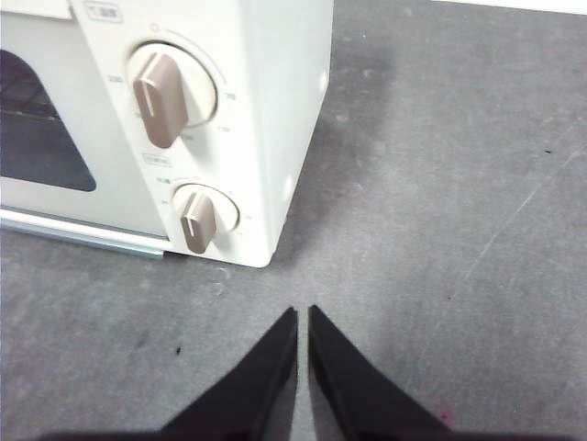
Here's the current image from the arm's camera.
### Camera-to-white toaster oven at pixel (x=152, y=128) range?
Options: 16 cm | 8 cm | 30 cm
16 cm

